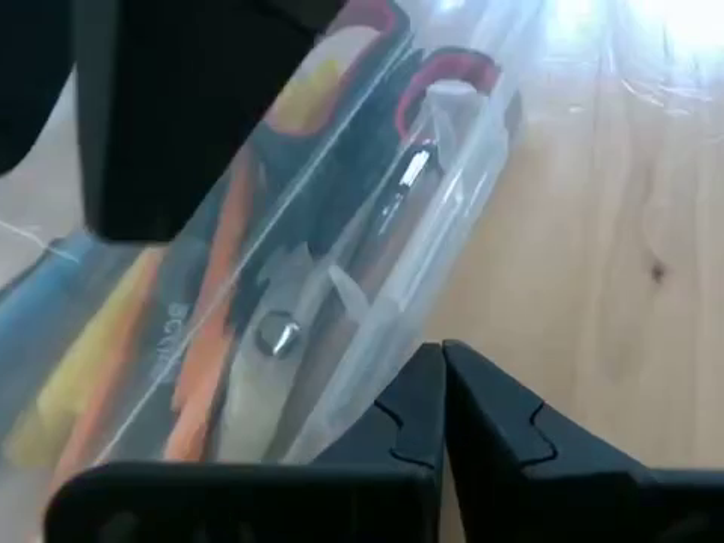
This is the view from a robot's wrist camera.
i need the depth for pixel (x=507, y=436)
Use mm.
Around 62 millimeters

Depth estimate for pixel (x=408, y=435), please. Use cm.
Around 6.3 centimeters

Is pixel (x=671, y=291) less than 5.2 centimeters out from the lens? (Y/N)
N

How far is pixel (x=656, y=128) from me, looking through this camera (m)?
Around 0.140 meters

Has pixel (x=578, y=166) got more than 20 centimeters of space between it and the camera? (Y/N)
N

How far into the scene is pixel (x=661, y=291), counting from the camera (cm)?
Around 11.0 centimeters

